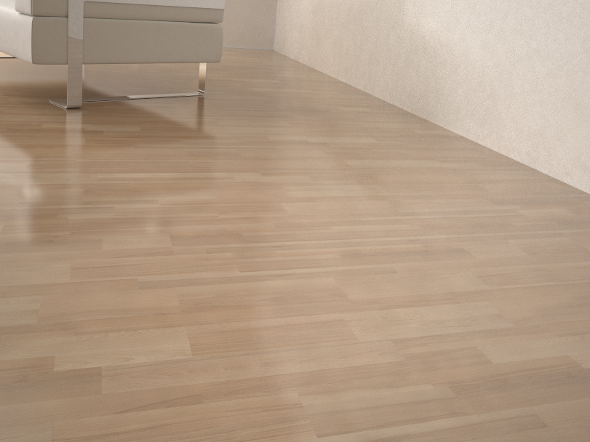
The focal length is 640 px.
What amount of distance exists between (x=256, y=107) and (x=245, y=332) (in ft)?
6.65

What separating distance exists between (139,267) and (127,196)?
1.40ft

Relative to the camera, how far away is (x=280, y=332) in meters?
1.11

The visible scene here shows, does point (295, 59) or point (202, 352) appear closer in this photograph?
point (202, 352)

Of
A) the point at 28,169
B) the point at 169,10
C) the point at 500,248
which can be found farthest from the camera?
the point at 169,10

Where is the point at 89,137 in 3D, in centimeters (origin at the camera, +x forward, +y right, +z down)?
(222, -71, -29)

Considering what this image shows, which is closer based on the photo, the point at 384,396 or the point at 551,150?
the point at 384,396

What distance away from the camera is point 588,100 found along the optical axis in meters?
2.01

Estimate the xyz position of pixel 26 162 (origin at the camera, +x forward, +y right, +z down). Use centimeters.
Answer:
(188, -78, -17)

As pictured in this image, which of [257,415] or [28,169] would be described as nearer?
[257,415]

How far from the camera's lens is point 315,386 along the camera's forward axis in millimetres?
975

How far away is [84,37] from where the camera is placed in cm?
255

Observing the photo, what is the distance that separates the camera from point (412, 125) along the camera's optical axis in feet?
9.45

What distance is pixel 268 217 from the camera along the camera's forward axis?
161cm

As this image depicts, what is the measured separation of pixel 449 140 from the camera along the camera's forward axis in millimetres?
2633

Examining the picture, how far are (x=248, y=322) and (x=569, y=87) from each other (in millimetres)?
1519

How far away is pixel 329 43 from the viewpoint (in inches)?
170

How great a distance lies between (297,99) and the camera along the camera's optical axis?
330 cm

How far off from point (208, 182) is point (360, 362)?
94 centimetres

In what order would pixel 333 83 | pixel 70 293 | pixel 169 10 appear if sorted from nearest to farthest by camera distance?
pixel 70 293 → pixel 169 10 → pixel 333 83

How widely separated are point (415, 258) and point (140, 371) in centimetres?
69

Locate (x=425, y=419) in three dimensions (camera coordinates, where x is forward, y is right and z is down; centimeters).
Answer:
(92, 18, 27)

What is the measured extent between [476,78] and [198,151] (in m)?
1.24
